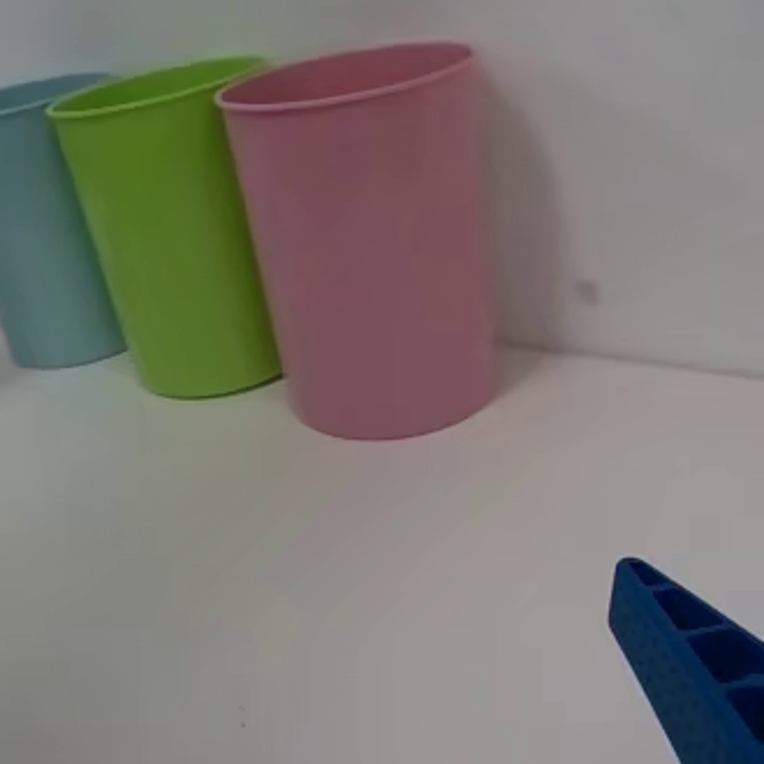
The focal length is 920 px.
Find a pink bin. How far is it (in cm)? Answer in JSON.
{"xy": [364, 209], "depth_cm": 48.5}
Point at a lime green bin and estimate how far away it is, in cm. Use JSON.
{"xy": [156, 179], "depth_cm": 58.5}
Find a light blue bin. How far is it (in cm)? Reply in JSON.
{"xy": [10, 184], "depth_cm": 67.3}
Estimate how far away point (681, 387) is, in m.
0.55
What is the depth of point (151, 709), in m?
0.40
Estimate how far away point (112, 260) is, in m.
0.64
